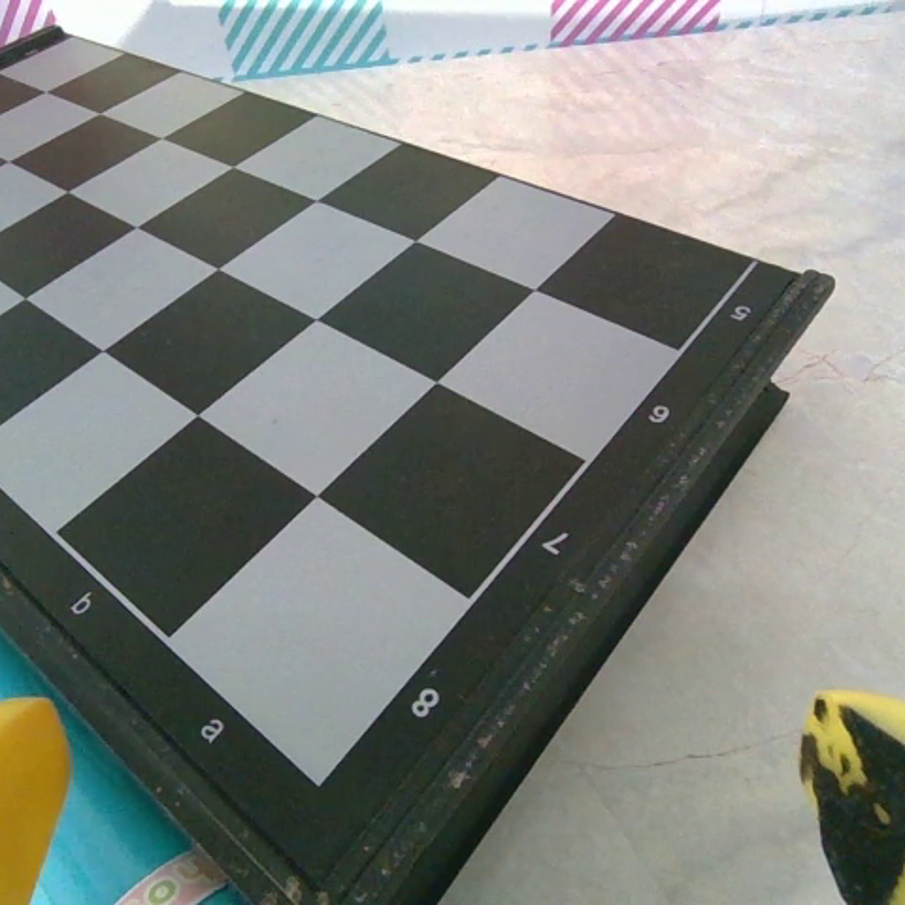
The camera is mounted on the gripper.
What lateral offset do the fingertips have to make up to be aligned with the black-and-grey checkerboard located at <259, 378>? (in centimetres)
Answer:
4.1 centimetres to the left
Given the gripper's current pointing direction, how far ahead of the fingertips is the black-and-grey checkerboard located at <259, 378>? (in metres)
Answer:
0.101 metres
